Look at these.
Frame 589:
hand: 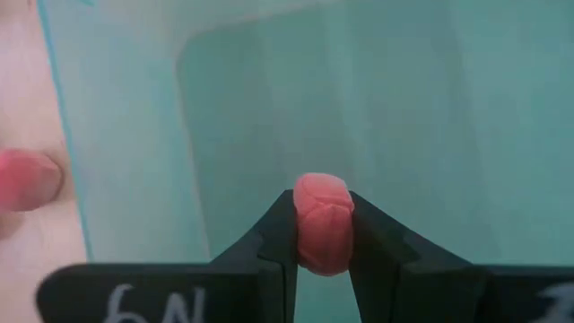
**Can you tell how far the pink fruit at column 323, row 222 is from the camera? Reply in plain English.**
The depth of the pink fruit at column 323, row 222 is 3.4 inches.

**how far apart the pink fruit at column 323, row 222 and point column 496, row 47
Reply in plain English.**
The straight-line distance between the pink fruit at column 323, row 222 and point column 496, row 47 is 5.1 inches.

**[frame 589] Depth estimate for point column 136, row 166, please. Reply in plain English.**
From where the picture was taken, point column 136, row 166 is about 6.1 inches away.

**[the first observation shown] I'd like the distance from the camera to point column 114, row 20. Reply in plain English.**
From where the picture was taken, point column 114, row 20 is about 6.0 inches away.

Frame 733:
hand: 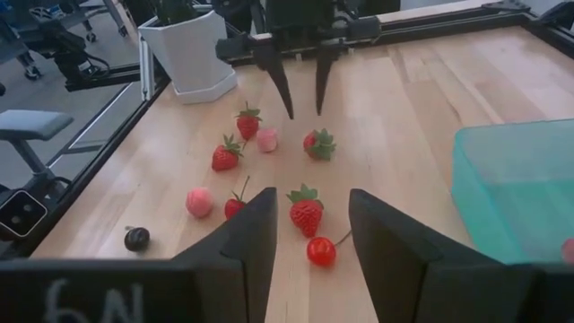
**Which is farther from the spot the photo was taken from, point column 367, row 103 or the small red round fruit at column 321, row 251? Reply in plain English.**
In terms of distance to the camera, between point column 367, row 103 and the small red round fruit at column 321, row 251 the larger belongs to point column 367, row 103.

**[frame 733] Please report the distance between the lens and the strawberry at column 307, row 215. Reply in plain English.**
The distance from the camera to the strawberry at column 307, row 215 is 10.9 inches.

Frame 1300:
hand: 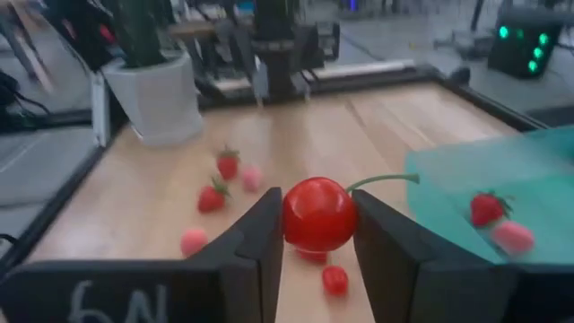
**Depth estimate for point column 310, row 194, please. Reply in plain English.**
The estimated depth of point column 310, row 194 from the camera is 3.8 inches.

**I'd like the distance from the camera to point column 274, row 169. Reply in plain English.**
The distance from the camera to point column 274, row 169 is 17.8 inches.

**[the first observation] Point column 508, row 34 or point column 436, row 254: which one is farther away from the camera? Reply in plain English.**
Out of point column 508, row 34 and point column 436, row 254, the one further from the camera is point column 508, row 34.

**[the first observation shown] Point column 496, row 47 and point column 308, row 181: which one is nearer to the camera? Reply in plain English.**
The nearer to the camera, of point column 496, row 47 and point column 308, row 181, is point column 308, row 181.

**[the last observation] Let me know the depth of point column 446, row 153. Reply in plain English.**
Point column 446, row 153 has a depth from the camera of 12.9 inches.

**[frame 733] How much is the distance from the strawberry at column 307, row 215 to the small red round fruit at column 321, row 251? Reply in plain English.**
The segment joining the strawberry at column 307, row 215 and the small red round fruit at column 321, row 251 has a length of 1.5 inches.

